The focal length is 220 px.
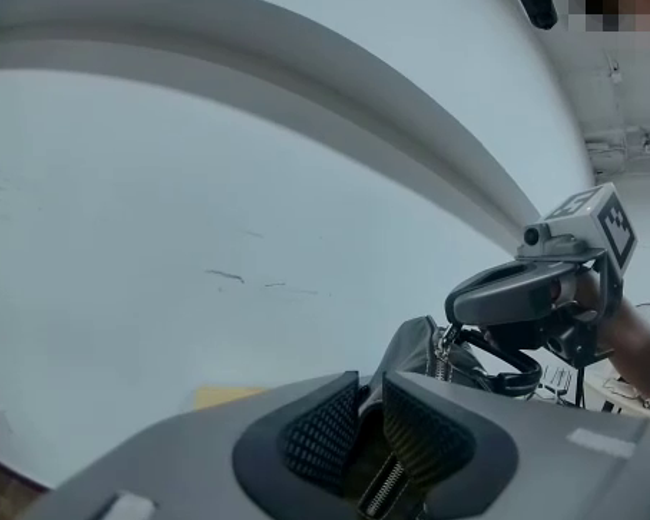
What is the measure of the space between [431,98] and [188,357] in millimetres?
786

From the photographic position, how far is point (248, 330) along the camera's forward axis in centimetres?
46.9

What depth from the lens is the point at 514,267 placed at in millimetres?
151

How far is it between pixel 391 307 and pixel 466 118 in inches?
21.66

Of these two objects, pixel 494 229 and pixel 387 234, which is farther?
pixel 494 229

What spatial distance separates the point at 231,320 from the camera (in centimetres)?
45.6

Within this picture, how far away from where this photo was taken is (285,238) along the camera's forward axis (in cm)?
48.2

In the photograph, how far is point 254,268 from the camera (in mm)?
466

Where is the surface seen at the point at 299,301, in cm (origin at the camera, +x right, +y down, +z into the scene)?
(-5.9, 9.6, 50.3)

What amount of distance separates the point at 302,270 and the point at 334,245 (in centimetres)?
9.5

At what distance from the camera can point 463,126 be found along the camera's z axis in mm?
423

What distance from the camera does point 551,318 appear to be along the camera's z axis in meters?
0.122

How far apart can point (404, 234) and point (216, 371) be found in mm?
593

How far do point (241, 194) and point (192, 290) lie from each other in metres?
0.220

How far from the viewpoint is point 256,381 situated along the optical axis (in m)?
0.478

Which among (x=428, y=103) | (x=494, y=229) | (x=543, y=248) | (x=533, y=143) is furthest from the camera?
(x=494, y=229)

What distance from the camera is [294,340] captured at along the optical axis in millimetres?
504

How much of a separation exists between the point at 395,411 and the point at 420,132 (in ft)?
2.139

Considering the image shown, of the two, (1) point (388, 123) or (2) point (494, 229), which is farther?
(2) point (494, 229)

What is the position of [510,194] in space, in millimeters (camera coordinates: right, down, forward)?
(658, -256, 592)

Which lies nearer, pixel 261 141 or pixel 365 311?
pixel 261 141

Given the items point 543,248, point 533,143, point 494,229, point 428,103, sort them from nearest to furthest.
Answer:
point 543,248 → point 428,103 → point 533,143 → point 494,229

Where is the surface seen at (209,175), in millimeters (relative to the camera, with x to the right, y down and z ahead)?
(-239, -171, 420)
